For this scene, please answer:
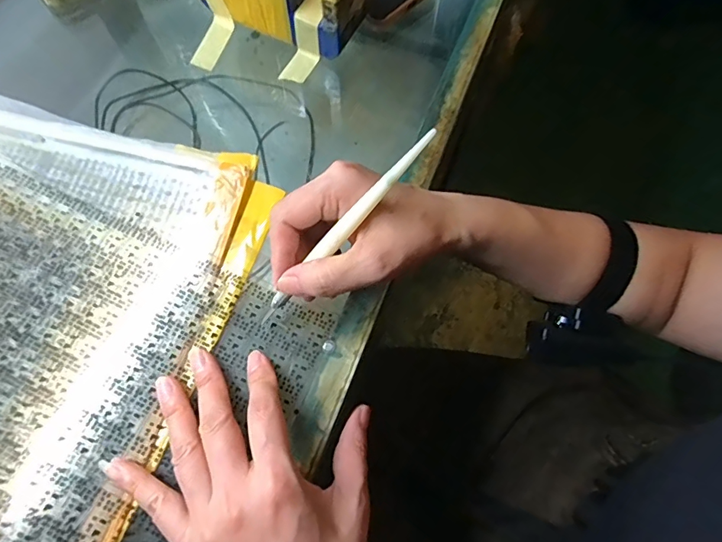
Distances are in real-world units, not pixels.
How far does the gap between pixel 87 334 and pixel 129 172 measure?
4.61 inches

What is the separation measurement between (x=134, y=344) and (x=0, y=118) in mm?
213

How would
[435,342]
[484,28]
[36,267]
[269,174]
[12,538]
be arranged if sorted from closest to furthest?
[12,538], [36,267], [484,28], [269,174], [435,342]

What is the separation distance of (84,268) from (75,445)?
107 millimetres

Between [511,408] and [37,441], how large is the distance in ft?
1.31

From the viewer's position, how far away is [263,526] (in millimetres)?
210

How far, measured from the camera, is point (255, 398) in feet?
0.80

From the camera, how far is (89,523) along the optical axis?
0.24 metres

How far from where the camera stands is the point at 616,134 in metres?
1.62

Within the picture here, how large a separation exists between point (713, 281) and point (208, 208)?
340mm

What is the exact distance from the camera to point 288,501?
214 millimetres

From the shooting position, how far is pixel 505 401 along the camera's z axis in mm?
470

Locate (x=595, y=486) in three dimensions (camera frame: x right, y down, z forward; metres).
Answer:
(0.181, 0.166, 0.349)

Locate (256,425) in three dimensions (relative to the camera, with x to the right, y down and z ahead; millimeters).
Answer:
(-54, 80, 233)

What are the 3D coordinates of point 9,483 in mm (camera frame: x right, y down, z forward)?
(-193, 116, 247)

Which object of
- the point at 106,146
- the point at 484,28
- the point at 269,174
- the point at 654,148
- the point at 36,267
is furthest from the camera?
the point at 654,148

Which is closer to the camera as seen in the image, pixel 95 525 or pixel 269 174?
pixel 95 525

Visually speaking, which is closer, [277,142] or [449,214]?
[449,214]

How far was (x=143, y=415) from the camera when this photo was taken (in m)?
0.26

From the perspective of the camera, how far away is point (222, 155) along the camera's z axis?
32.1cm

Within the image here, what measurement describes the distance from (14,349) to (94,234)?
0.08 meters

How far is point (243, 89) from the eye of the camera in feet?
1.84
